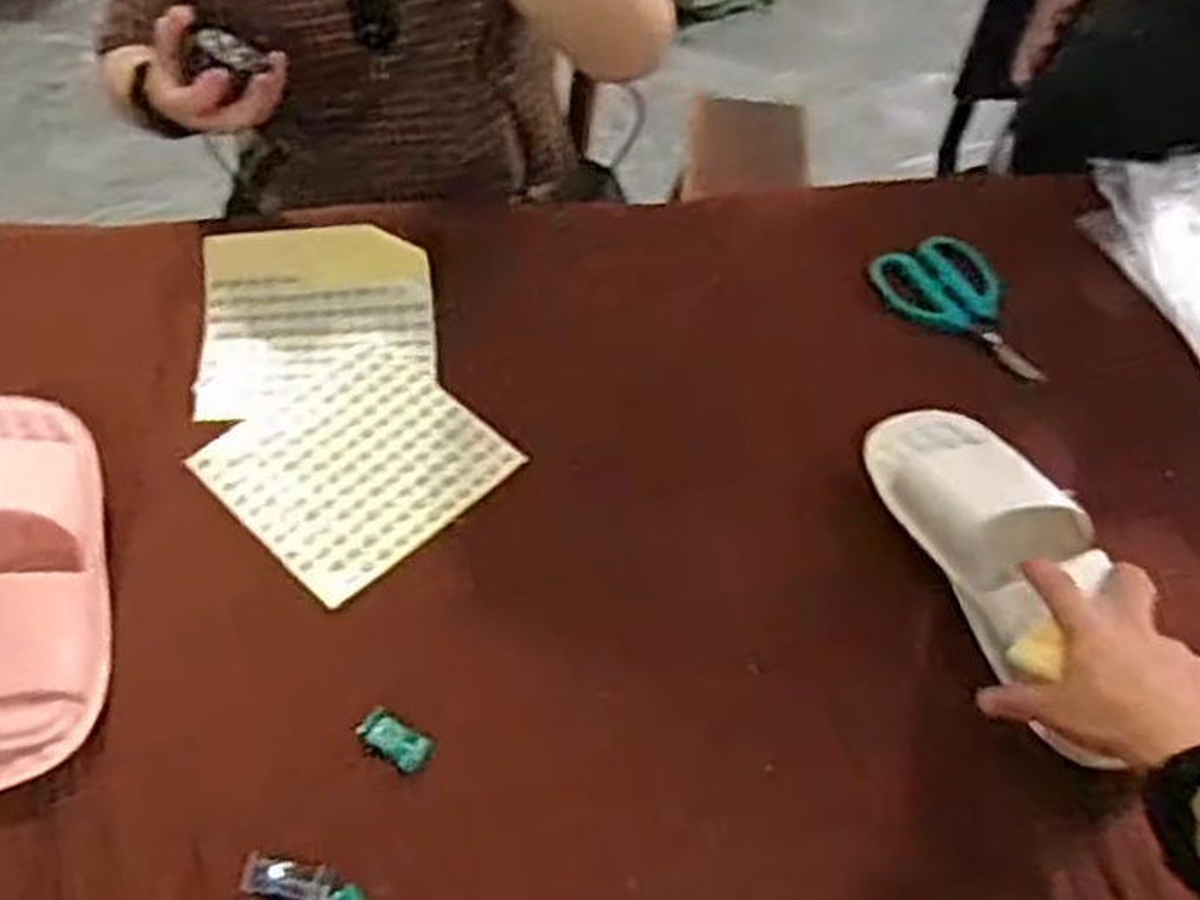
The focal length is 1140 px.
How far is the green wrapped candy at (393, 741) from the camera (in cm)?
67.1
